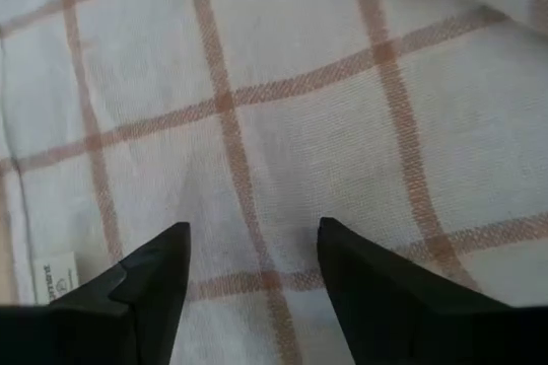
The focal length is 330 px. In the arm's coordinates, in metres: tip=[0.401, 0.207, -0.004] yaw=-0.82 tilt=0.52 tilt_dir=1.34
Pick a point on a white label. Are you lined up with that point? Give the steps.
White label: pixel (56, 269)
Going straight down, the gripper lands at: (260, 239)
Offset right in the picture ≈ -0.083 m
Offset up in the picture ≈ -0.014 m
Picture right, in the arm's axes = (cos(yaw), sin(yaw)) = (cos(-0.82), sin(-0.82)) = (0.682, -0.731)
Picture up, in the arm's axes = (-sin(yaw), cos(yaw)) = (0.731, 0.682)
Move = offset right × picture right + offset up × picture up = -0.083 × (0.682, -0.731) + (-0.014) × (0.731, 0.682) = (-0.067, 0.051) m
Goal = tip + move = (0.401, 0.207) + (-0.067, 0.051) = (0.334, 0.258) m
Distance to move = √((-0.067)² + 0.051²) = 0.084 m
Lined up (within 0.02 m)? 0.084 ≥ 0.02, so no
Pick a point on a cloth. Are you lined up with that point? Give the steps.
Cloth: pixel (245, 117)
Going straight down, the gripper lands at: (260, 239)
Offset right in the picture ≈ -0.005 m
Offset up in the picture ≈ 0.042 m
Picture right, in the arm's axes = (cos(yaw), sin(yaw)) = (cos(-0.82), sin(-0.82)) = (0.682, -0.731)
Picture up, in the arm's axes = (-sin(yaw), cos(yaw)) = (0.731, 0.682)
Move = offset right × picture right + offset up × picture up = -0.005 × (0.682, -0.731) + 0.042 × (0.731, 0.682) = (0.027, 0.032) m
Goal = tip + move = (0.401, 0.207) + (0.027, 0.032) = (0.428, 0.239) m
Distance to move = √(0.027² + 0.032²) = 0.042 m
Lined up (within 0.02 m)? 0.042 ≥ 0.02, so no
